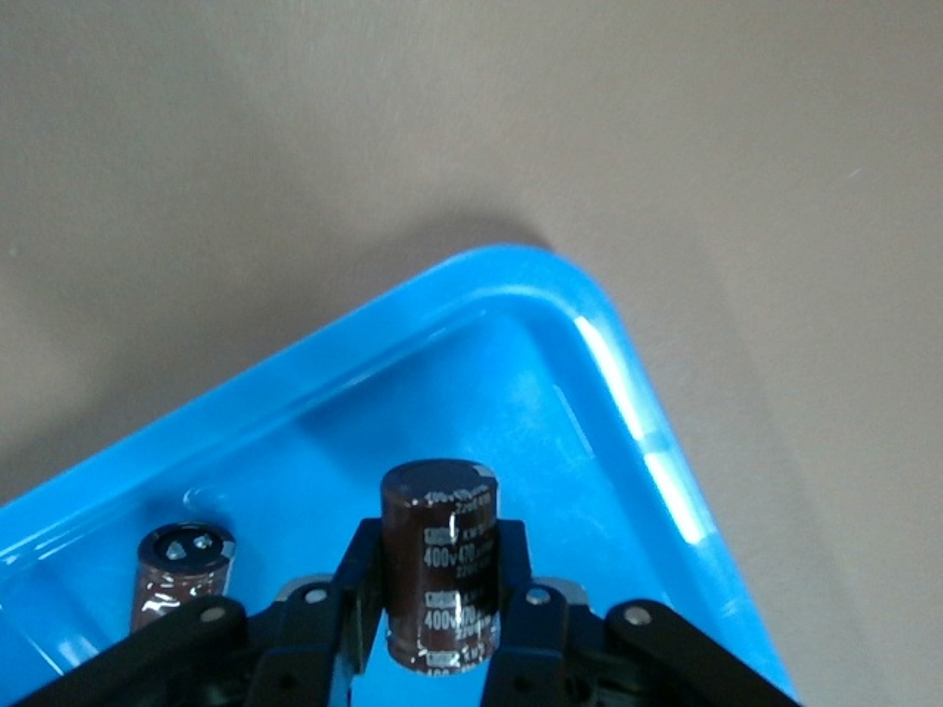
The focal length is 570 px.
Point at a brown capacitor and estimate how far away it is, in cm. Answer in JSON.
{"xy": [438, 567], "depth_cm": 13.2}
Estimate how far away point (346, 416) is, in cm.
19.4
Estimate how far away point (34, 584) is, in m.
0.20
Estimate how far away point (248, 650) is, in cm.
10.9
